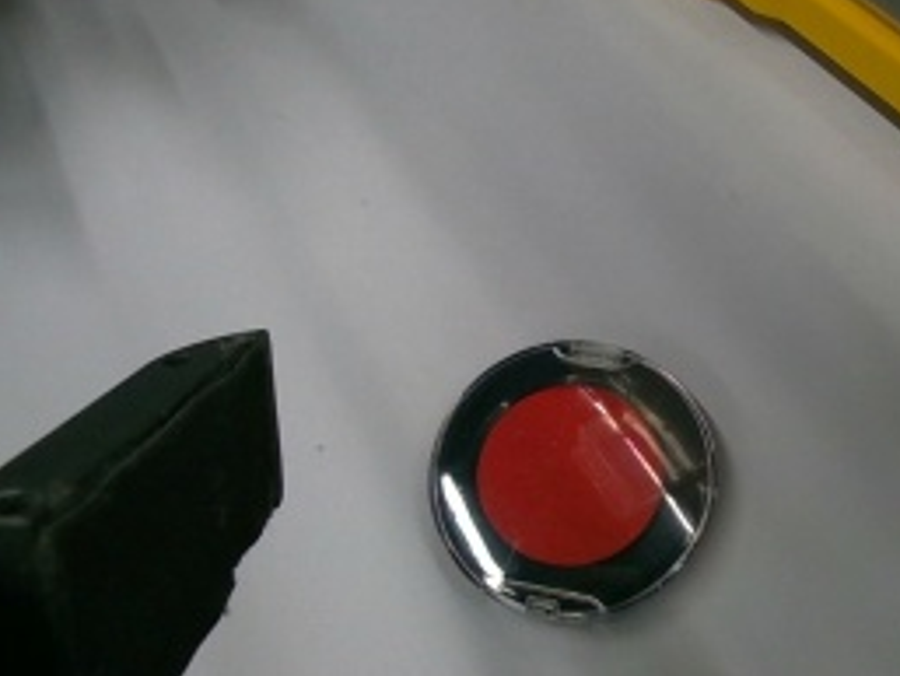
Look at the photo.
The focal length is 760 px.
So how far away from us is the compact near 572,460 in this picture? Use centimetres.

approximately 16.8 centimetres

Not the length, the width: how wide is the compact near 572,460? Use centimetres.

approximately 5.9 centimetres

